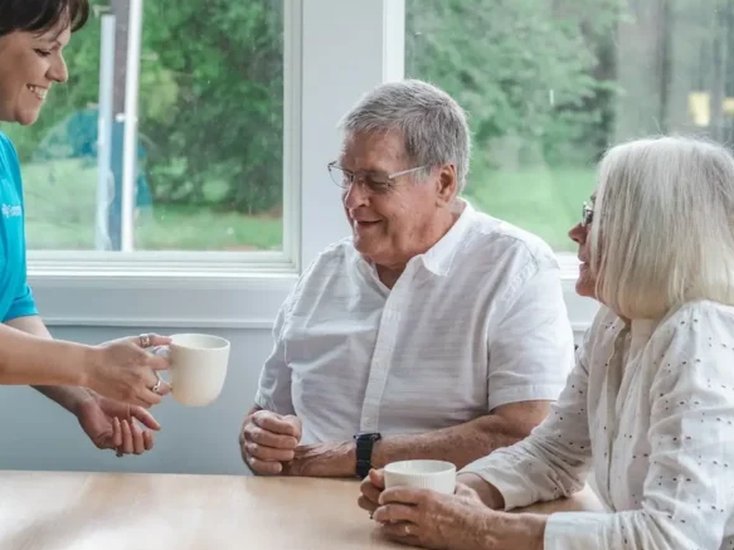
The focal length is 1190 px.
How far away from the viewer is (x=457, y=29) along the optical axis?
3.02 metres

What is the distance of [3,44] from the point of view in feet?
6.27

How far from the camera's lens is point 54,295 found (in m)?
2.93

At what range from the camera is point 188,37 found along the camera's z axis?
3043mm

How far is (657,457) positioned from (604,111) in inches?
66.0

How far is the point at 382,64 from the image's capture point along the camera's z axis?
2861 millimetres

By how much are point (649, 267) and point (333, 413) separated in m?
0.87

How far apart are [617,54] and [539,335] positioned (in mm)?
1111

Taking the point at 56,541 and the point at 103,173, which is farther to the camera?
the point at 103,173

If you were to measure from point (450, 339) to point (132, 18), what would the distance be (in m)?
1.34

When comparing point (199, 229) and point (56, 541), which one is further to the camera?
point (199, 229)

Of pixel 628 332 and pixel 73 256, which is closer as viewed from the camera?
pixel 628 332

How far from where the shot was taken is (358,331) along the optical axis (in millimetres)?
2344

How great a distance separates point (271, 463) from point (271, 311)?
863 mm

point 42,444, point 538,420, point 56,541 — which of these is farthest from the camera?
point 42,444

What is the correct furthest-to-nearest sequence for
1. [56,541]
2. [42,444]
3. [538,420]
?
[42,444] → [538,420] → [56,541]

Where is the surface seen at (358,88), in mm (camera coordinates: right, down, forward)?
(-21, -451, 2870)

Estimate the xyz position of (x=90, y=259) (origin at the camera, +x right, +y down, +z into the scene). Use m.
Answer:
(-0.73, -0.04, 3.10)

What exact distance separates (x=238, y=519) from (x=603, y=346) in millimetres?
626

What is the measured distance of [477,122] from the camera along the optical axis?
306 centimetres

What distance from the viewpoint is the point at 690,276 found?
65.2 inches

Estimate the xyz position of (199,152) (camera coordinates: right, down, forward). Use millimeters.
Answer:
(-436, -318, 3082)

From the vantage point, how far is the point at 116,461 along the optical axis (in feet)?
9.84
